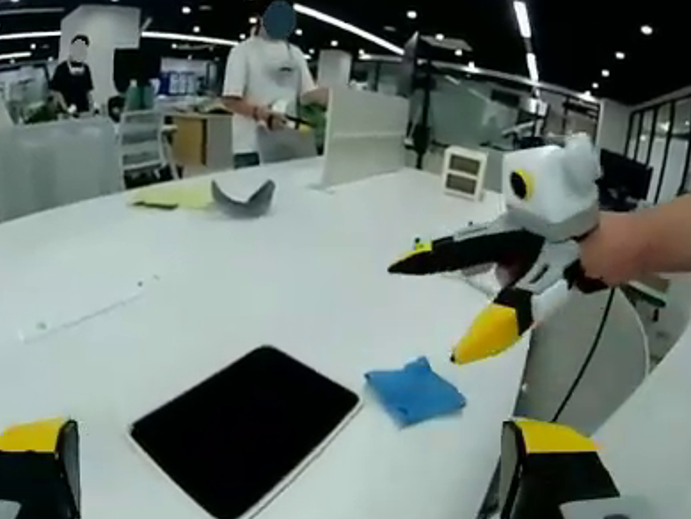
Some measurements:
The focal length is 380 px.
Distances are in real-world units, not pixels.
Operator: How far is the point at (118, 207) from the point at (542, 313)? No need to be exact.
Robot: 107cm
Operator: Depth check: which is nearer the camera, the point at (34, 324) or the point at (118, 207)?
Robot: the point at (34, 324)
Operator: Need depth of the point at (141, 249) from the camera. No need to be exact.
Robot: 71cm
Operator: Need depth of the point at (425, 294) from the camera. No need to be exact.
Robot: 72cm
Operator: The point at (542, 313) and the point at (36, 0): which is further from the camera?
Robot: the point at (36, 0)
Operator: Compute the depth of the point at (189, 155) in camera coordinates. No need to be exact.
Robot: 448cm
